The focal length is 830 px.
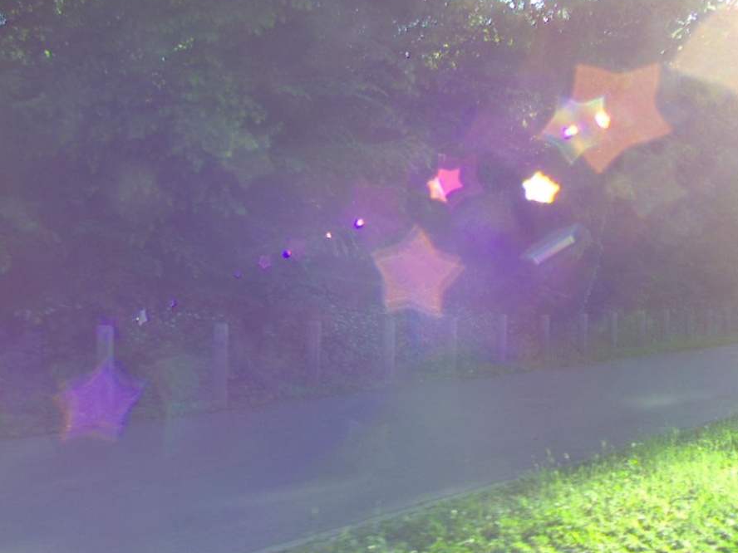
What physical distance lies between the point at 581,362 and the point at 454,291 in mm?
2482

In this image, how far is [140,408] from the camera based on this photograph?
8.03 m

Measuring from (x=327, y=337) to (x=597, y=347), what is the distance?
24.6 ft

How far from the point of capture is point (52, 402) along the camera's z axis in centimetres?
751

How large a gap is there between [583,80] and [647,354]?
541 centimetres

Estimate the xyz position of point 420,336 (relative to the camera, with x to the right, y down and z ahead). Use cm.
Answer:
(76, 93, 1355)

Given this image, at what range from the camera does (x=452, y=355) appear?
1321 cm

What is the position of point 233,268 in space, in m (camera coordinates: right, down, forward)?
(-1.75, -0.10, 10.49)

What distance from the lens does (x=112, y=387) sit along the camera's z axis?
25.9 ft

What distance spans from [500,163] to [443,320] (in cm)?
311

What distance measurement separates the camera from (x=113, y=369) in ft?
25.9

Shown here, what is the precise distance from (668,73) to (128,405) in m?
14.2

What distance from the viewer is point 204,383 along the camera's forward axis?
9.19m

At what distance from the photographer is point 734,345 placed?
21.8 metres

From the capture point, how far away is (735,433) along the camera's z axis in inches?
338

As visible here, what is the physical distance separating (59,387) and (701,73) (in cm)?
1485

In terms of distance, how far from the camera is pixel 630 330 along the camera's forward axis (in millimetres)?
20714

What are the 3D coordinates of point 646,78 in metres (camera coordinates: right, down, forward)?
(5.24, -3.71, 17.51)
